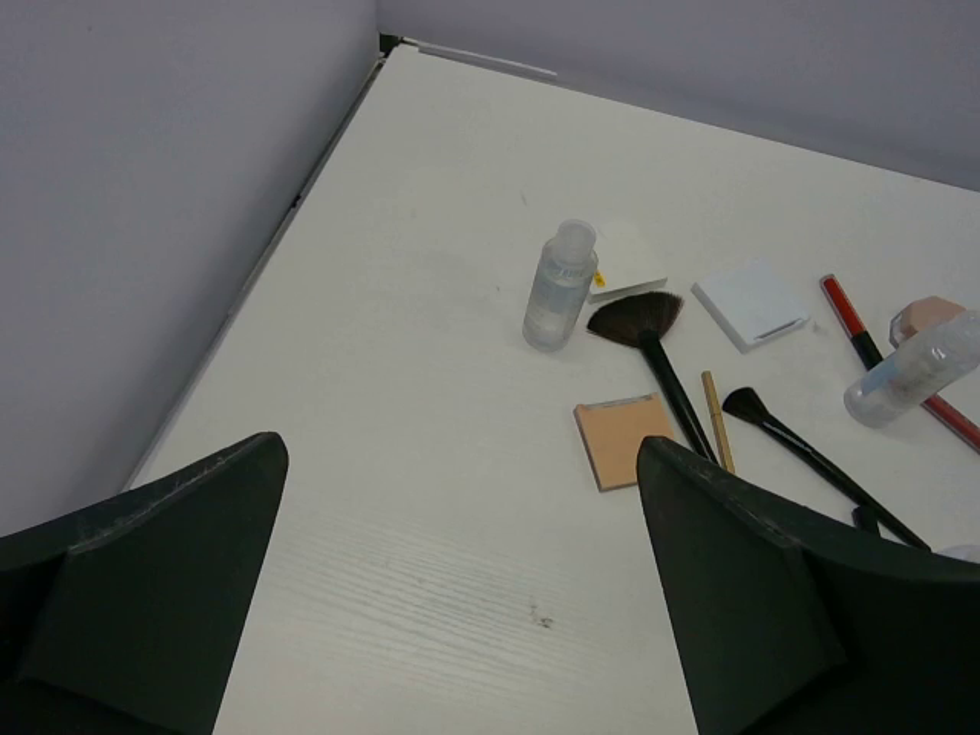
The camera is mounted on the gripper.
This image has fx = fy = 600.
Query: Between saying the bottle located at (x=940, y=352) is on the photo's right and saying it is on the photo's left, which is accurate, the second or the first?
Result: the first
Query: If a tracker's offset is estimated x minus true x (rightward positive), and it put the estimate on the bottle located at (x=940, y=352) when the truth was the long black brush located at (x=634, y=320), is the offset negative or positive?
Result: positive
